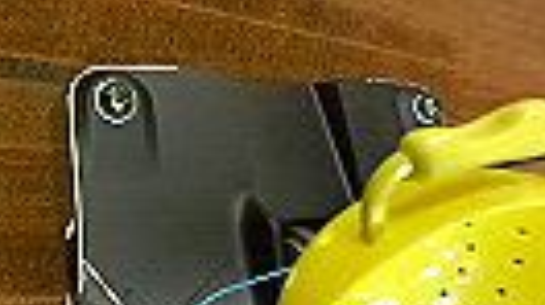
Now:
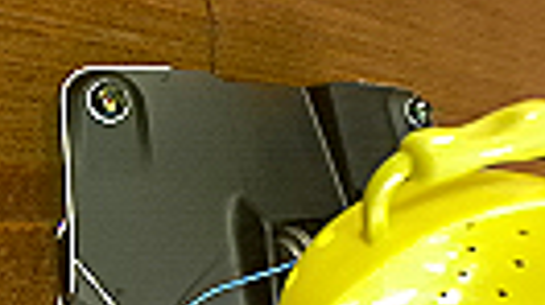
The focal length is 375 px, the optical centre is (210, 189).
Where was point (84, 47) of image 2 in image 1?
out of view
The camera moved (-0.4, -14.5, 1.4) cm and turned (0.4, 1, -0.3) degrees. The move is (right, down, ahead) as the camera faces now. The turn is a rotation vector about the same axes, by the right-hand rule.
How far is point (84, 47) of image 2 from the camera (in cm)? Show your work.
Match in image 1: out of view, so can't triangulate
Depth ≈ 59.9 cm
